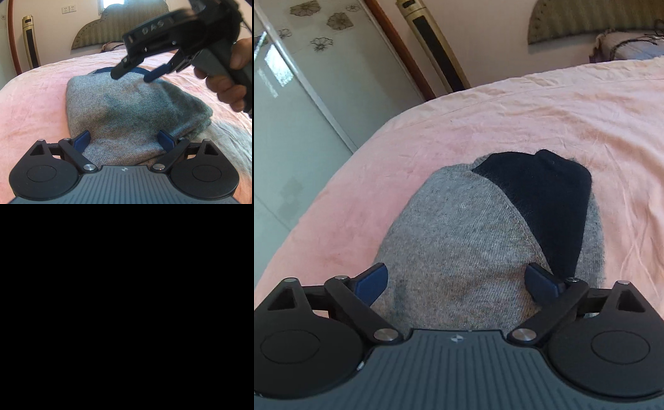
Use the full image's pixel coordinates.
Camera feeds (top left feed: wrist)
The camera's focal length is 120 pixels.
**Tell me whether the folded grey garment at (126, 113) is closer to the camera than the surface at (38, 46).
(A) Yes
(B) No**
(A) Yes

**Tell me how far into the scene the surface at (99, 94) sits, measured from the camera.
(A) 0.09 m
(B) 0.19 m
(C) 0.04 m**
(B) 0.19 m

**The surface at (166, 123) closer than the surface at (112, 44)?
(A) No
(B) Yes**
(B) Yes

**Of the surface at (35, 83) and the surface at (119, 129), which has the smaller depth?
(A) the surface at (35, 83)
(B) the surface at (119, 129)**
(B) the surface at (119, 129)

**What's the distance from my viewpoint to the surface at (94, 85)?
(A) 0.32 m
(B) 0.49 m
(C) 0.21 m**
(C) 0.21 m

**Please compute the straight-line distance between the surface at (112, 44) and the folded grey garment at (126, 113).
(A) 1.27 m
(B) 1.91 m**
(A) 1.27 m

